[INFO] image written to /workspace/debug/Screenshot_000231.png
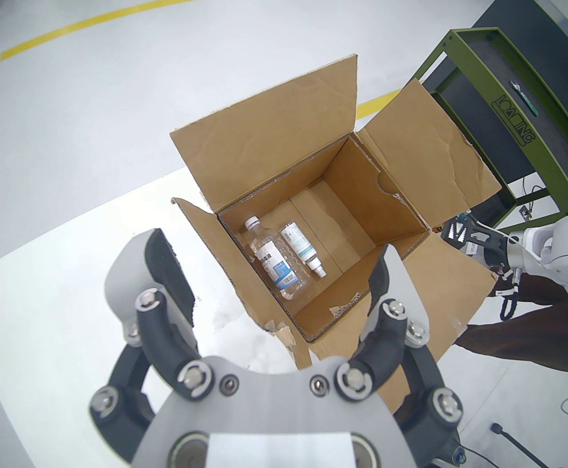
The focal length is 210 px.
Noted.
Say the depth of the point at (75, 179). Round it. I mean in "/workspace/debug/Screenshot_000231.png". Close to 39 inches.
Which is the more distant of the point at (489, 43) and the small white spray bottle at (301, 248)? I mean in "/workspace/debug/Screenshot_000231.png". Farther: the point at (489, 43)
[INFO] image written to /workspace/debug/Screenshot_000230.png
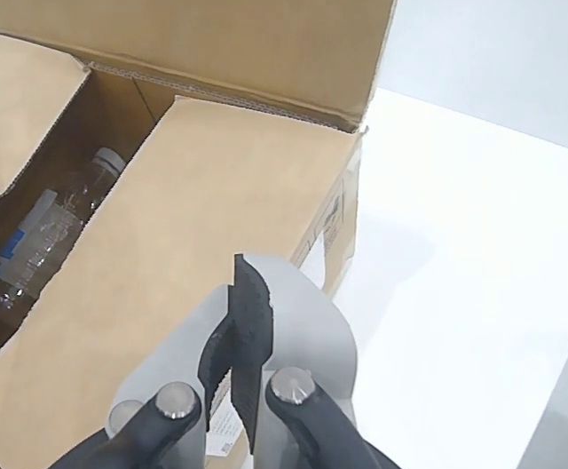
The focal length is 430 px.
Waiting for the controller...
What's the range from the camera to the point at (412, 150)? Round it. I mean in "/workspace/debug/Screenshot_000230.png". 16 inches, roughly.
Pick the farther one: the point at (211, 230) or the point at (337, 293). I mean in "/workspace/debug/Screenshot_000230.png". The point at (337, 293) is more distant.
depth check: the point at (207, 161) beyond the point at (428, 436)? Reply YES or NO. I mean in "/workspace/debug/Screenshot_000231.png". YES
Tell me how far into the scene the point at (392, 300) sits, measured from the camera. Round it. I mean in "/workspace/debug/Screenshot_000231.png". 4 inches or so.
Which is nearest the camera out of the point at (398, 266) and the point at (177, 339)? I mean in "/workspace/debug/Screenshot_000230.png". The point at (177, 339), it seems.
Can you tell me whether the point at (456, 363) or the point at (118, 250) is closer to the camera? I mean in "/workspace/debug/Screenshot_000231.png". The point at (118, 250) is nearer.
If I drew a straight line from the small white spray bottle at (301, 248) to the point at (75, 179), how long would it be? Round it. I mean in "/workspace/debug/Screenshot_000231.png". The distance is about 48 inches.
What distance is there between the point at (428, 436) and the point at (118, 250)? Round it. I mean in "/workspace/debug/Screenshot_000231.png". ~20 inches
